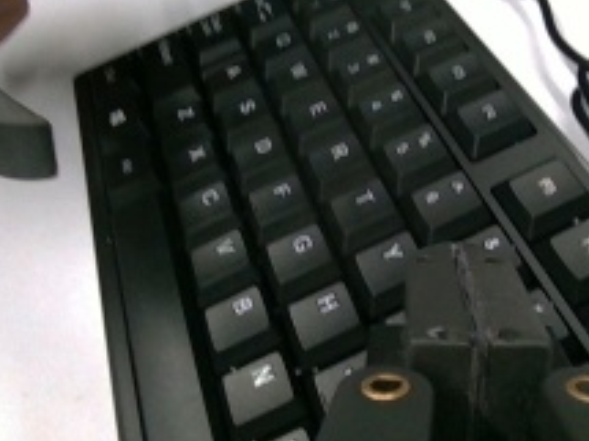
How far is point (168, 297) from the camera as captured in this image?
0.513 feet

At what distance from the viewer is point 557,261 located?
0.123 metres

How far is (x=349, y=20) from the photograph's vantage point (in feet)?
0.641

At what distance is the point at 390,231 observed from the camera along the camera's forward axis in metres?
0.144

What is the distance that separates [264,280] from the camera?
0.152 metres

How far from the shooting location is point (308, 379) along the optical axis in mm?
131

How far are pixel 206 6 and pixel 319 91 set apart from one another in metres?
0.102

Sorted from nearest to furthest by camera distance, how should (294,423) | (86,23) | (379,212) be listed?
1. (294,423)
2. (379,212)
3. (86,23)

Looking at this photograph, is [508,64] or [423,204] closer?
[423,204]

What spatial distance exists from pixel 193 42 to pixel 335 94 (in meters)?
0.063

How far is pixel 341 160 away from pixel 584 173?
0.063m

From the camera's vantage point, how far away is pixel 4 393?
177 mm

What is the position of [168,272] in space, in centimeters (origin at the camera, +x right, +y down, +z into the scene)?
(-3.2, 1.4, 16.1)

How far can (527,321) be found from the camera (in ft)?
0.239

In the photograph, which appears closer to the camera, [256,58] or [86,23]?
[256,58]

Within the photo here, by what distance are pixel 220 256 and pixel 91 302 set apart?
0.171 ft

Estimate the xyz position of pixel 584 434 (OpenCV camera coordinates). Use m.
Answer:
(0.030, 0.022, 0.057)

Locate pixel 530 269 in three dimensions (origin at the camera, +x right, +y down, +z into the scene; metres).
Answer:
(0.053, 0.011, 0.127)

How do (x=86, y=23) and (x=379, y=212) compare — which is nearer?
(x=379, y=212)

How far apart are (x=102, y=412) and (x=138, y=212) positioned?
55mm

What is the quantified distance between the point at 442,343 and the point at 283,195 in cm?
9.5

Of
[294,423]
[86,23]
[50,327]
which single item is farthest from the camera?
[86,23]

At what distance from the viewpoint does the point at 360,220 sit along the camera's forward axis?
0.147 metres
